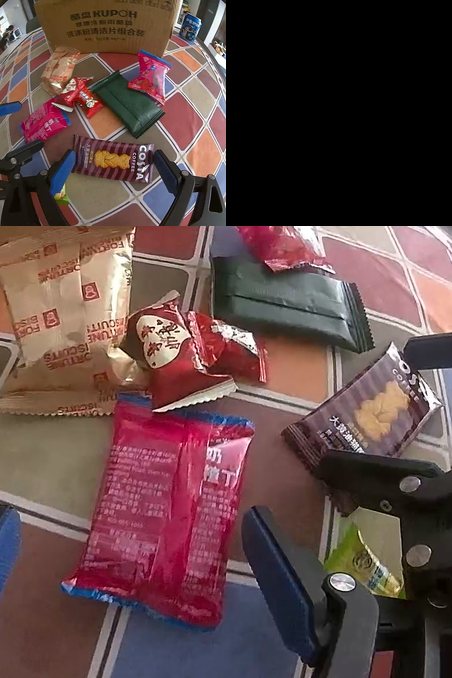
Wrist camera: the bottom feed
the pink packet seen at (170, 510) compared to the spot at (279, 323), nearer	pink packet seen at (170, 510)
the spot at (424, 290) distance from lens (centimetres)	22
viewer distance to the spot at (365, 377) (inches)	6
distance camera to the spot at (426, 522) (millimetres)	95
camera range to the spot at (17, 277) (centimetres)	11
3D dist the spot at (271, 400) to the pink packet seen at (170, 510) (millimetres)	71
